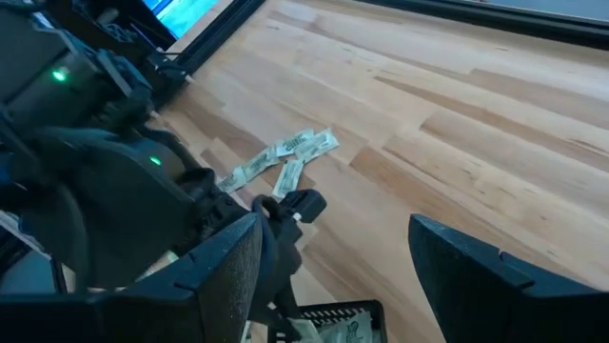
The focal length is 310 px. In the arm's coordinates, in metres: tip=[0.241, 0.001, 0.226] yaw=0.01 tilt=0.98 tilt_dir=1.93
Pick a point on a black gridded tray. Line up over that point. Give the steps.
Black gridded tray: pixel (326, 313)
Where the gripper would land: (435, 308)
Offset right in the image ~ -0.094 m
Offset up in the image ~ -0.005 m
Image right, in the arm's axes = (cos(yaw), sin(yaw)) = (cos(0.01), sin(0.01)) = (1.000, 0.010)
Image up, in the arm's axes = (-sin(yaw), cos(yaw)) = (-0.010, 1.000)
Move = offset right * image right + offset up * image up = -0.094 * (1.000, 0.010) + (-0.005) * (-0.010, 1.000) = (-0.094, -0.006) m
Target = tip + move = (0.241, 0.001) + (-0.094, -0.006) = (0.147, -0.005) m
Length of the move = sqrt((-0.094)**2 + (-0.006)**2) = 0.094 m
Lined up before the move (within 0.02 m)? 0.094 >= 0.02, so no
